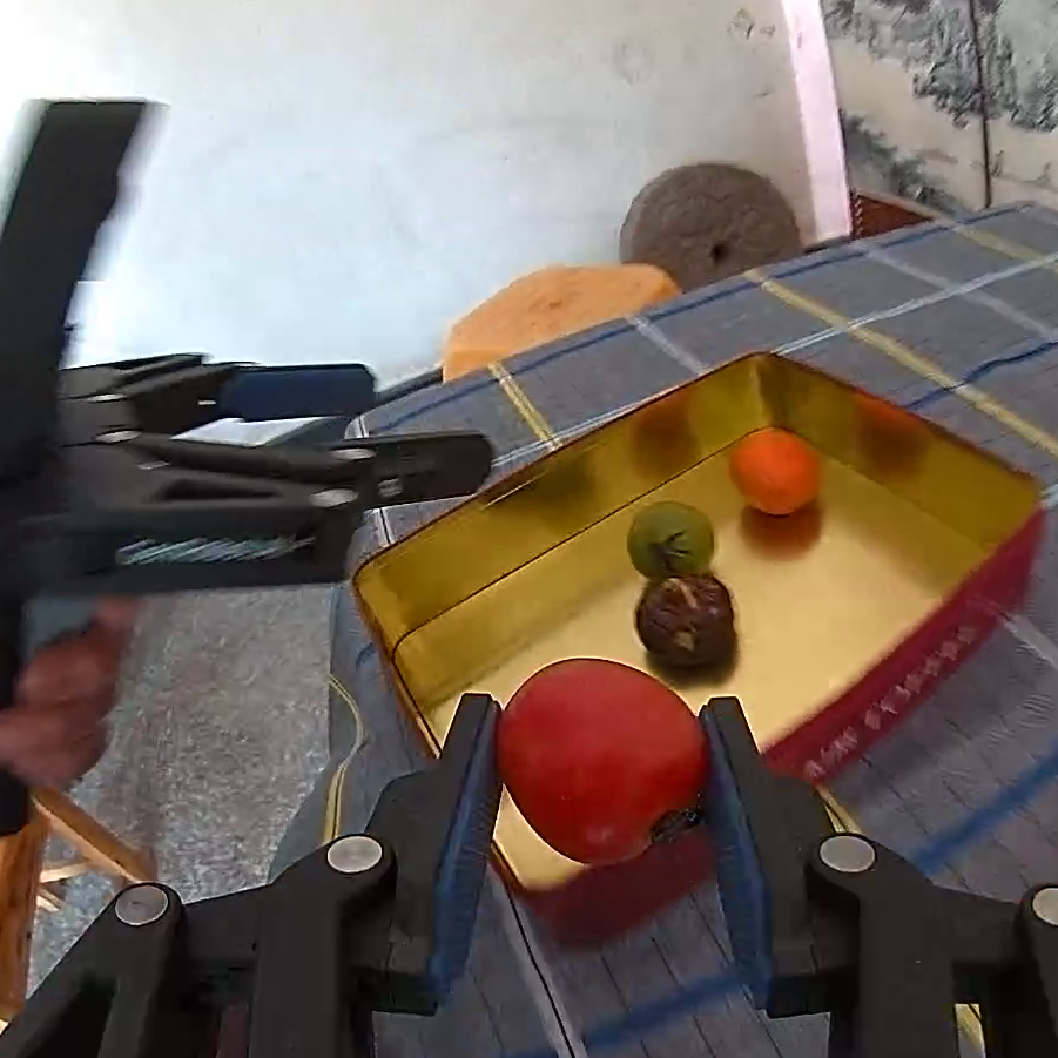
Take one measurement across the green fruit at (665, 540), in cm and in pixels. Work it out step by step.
Physical size ≈ 3.6 cm
Endpoints: (627, 546), (713, 533)
Size in the image = √((713 − 627)² + (546 − 533)²) = 87 px
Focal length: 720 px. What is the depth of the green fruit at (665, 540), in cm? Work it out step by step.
Depth = focal length × physical size ÷ size in the image = 720 × 3.6 ÷ 87 = 29.8 cm
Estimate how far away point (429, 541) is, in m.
0.31
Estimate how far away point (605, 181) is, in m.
1.57
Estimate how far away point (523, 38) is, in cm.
131.5
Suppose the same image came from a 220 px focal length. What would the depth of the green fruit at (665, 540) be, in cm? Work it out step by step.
Depth = focal length × physical size ÷ size in the image = 220 × 3.6 ÷ 87 = 9.1 cm
